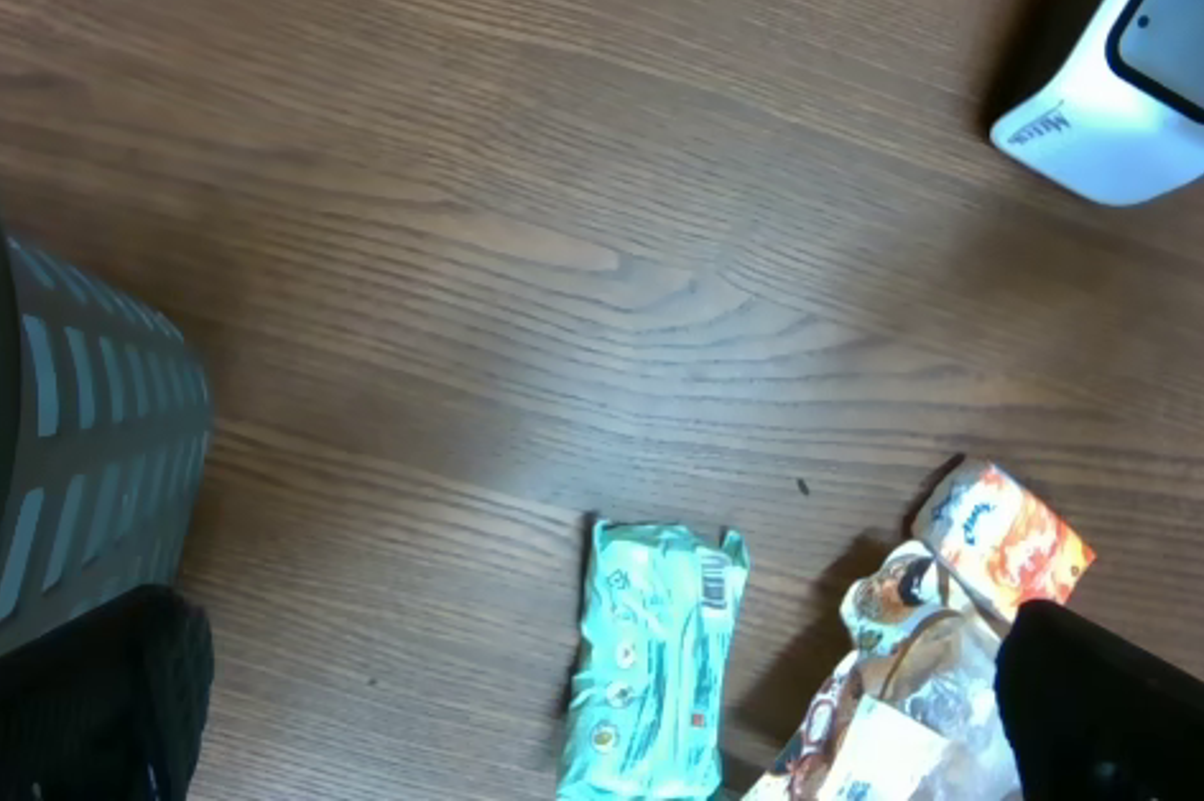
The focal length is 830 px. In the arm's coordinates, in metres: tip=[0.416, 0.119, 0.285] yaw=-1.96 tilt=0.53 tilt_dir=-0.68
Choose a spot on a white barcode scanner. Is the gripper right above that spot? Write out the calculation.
White barcode scanner: at (1189, 1)
Going straight down, the gripper lands at: (486, 449)
Offset right in the picture ≈ 0.298 m
Offset up in the picture ≈ 0.201 m
Picture right, in the arm's axes = (cos(yaw), sin(yaw)) = (cos(-1.96), sin(-1.96)) = (-0.379, -0.925)
Picture up, in the arm's axes = (-sin(yaw), cos(yaw)) = (0.925, -0.379)
Move = offset right · picture right + offset up · picture up = 0.298 · (-0.379, -0.925) + 0.201 · (0.925, -0.379) = (0.073, -0.352) m
Target = tip + move = (0.416, 0.119) + (0.073, -0.352) = (0.489, -0.233) m
Length of the move = √(0.073² + (-0.352)²) = 0.359 m
Lined up (within 0.02 m)? 0.359 ≥ 0.02, so no
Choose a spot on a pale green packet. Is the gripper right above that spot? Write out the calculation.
Pale green packet: at (661, 580)
Going straight down, the gripper lands at: (486, 449)
Offset right in the picture ≈ 0.077 m
Offset up in the picture ≈ -0.056 m
Picture right, in the arm's axes = (cos(yaw), sin(yaw)) = (cos(-1.96), sin(-1.96)) = (-0.379, -0.925)
Picture up, in the arm's axes = (-sin(yaw), cos(yaw)) = (0.925, -0.379)
Move = offset right · picture right + offset up · picture up = 0.077 · (-0.379, -0.925) + (-0.056) · (0.925, -0.379) = (-0.081, -0.050) m
Target = tip + move = (0.416, 0.119) + (-0.081, -0.050) = (0.335, 0.069) m
Length of the move = √((-0.081)² + (-0.050)²) = 0.095 m
Lined up (within 0.02 m)? 0.095 ≥ 0.02, so no
